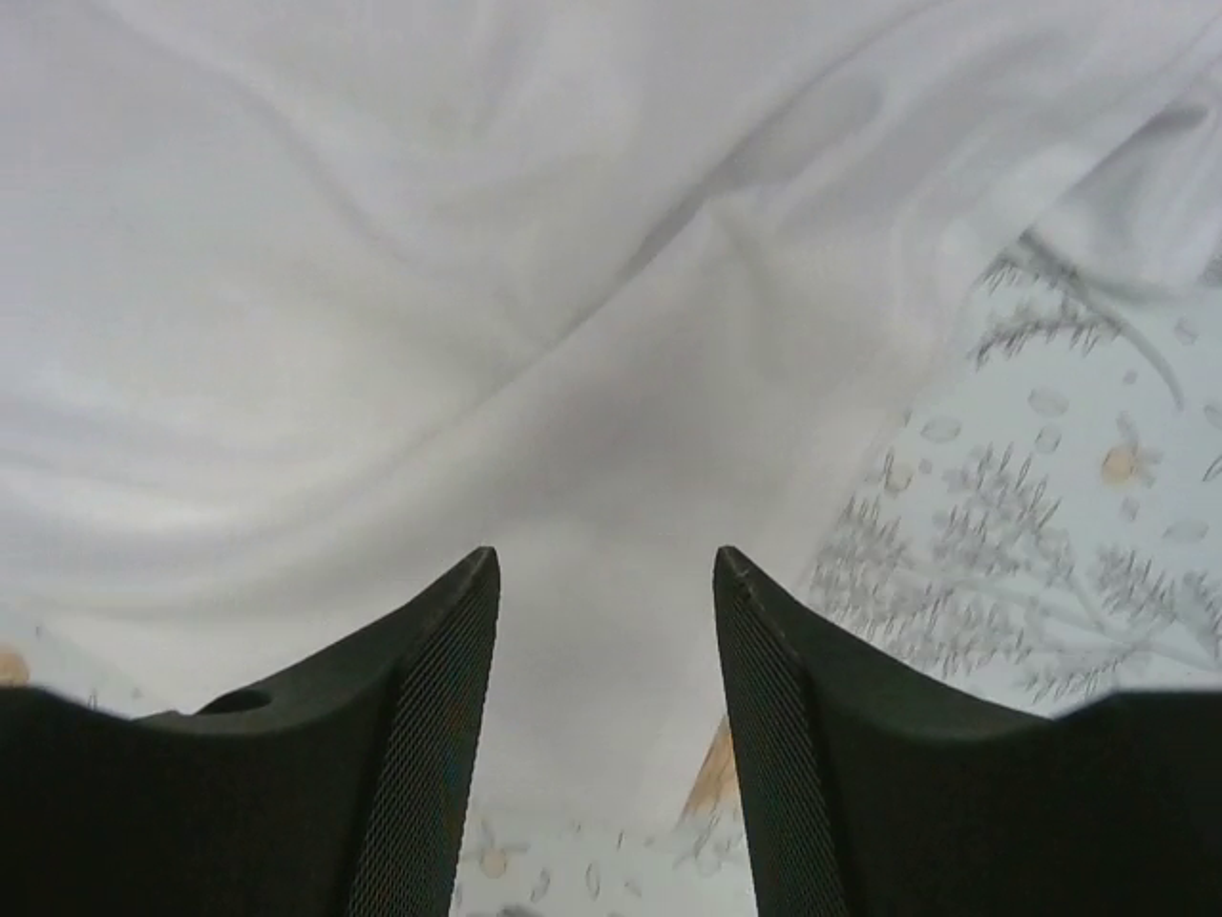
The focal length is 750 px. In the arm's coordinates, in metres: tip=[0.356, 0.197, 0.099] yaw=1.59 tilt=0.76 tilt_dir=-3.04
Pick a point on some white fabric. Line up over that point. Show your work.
White fabric: at (388, 287)
Where the gripper would land: (630, 497)
Gap right in the image ≈ -0.075 m
Gap up in the image ≈ 0.065 m
Image right, in the arm's axes = (cos(yaw), sin(yaw)) = (cos(1.59), sin(1.59)) = (-0.019, 1.000)
Image up, in the arm's axes = (-sin(yaw), cos(yaw)) = (-1.000, -0.019)
Move = gap right × image right + gap up × image up = -0.075 × (-0.019, 1.000) + 0.065 × (-1.000, -0.019) = (-0.064, -0.076) m
Goal = tip + move = (0.356, 0.197) + (-0.064, -0.076) = (0.292, 0.121) m
Length of the move = √((-0.064)² + (-0.076)²) = 0.099 m
Lined up before the move (within 0.02 m)? 0.099 ≥ 0.02, so no
